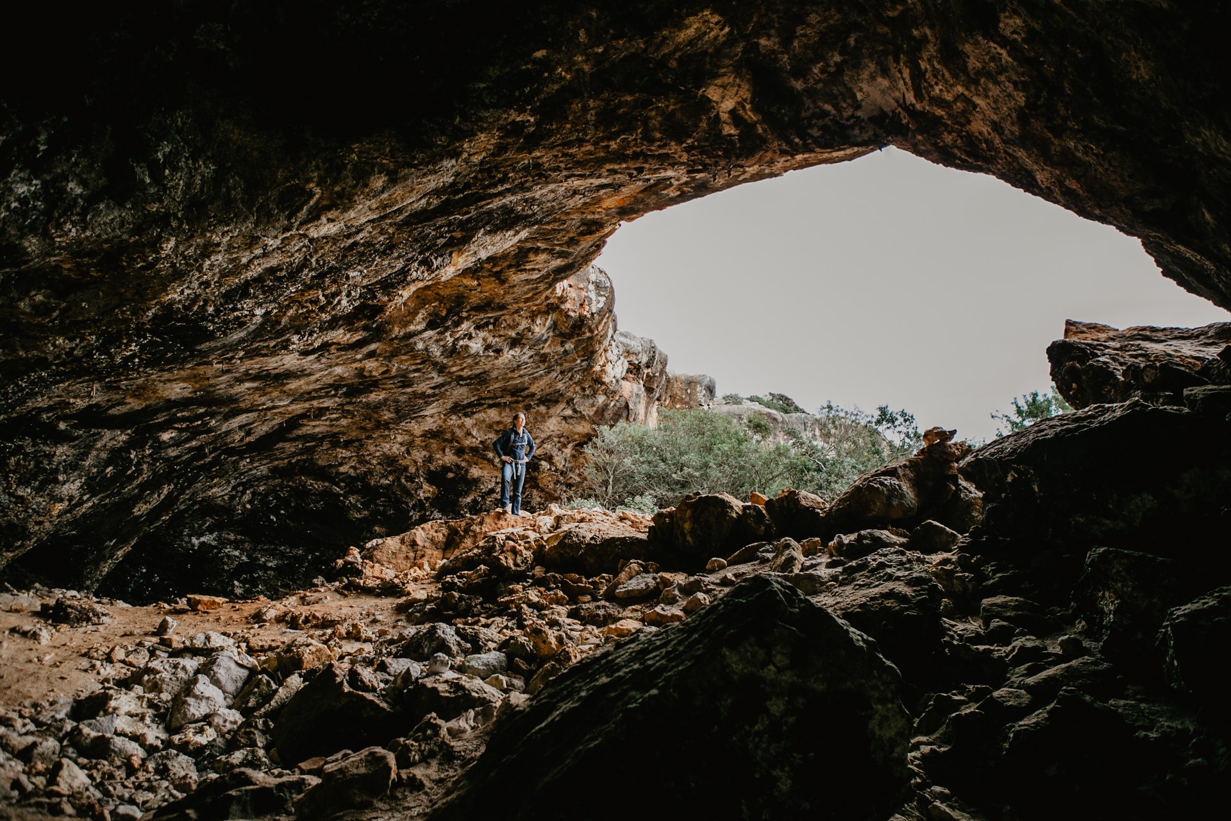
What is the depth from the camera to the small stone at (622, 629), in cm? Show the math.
Edges: (604, 635), (638, 620)
True size parallel to the image plane ≈ 27.3 cm
Size in the image = √((638 - 604)² + (635 - 620)²) = 37 px
Focal length ≈ 590 px
Depth = focal length × true size / size in the image = 590 × 27.3 / 37 = 435.3 cm
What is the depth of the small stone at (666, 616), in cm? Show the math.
Edges: (643, 620), (682, 610)
True size parallel to the image plane ≈ 30.1 cm
Size in the image = √((682 - 643)² + (620 - 610)²) = 40 px
Depth = focal length × true size / size in the image = 590 × 30.1 / 40 = 444.0 cm
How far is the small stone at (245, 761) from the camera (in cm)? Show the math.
Edges: (210, 766), (270, 762)
True size parallel to the image plane ≈ 32.6 cm
Size in the image = √((270 - 210)² + (766 - 762)²) = 60 px
Depth = focal length × true size / size in the image = 590 × 32.6 / 60 = 320.6 cm
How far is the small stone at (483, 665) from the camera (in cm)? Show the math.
Edges: (460, 668), (507, 660)
True size parallel to the image plane ≈ 32.1 cm
Size in the image = √((507 - 460)² + (668 - 660)²) = 48 px
Depth = focal length × true size / size in the image = 590 × 32.1 / 48 = 394.6 cm
